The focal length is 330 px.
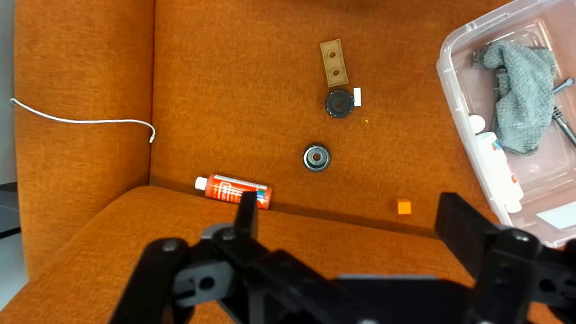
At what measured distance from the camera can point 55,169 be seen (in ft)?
2.110

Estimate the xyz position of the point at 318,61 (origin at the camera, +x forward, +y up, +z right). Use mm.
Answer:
(692, 215, 63)

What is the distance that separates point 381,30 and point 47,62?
2.100ft

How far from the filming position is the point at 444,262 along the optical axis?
61.9cm

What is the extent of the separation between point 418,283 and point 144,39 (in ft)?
2.493

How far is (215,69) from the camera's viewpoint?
71.8 cm

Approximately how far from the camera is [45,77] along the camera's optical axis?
61.2 cm

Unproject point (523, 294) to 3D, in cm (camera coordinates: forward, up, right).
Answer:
(8.2, -3.3, 5.8)

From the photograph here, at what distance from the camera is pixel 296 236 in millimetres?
639

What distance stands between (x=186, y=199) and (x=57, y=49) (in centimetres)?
36.5

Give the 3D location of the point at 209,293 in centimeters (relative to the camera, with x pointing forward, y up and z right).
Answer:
(11.5, -4.5, -2.8)

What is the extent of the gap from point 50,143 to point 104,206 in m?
0.156

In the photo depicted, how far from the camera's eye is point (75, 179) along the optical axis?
0.652 meters

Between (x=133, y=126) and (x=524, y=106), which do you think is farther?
(x=133, y=126)

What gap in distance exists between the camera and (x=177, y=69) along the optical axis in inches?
28.63

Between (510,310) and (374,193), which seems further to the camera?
(374,193)

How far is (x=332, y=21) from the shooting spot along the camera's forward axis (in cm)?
67.2

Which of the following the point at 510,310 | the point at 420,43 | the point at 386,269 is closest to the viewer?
the point at 510,310

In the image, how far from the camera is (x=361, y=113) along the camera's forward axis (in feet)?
2.308

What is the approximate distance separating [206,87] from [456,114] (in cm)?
50.1

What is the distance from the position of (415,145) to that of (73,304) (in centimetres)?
66.8

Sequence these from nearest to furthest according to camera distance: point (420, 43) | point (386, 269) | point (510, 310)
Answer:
point (510, 310)
point (386, 269)
point (420, 43)
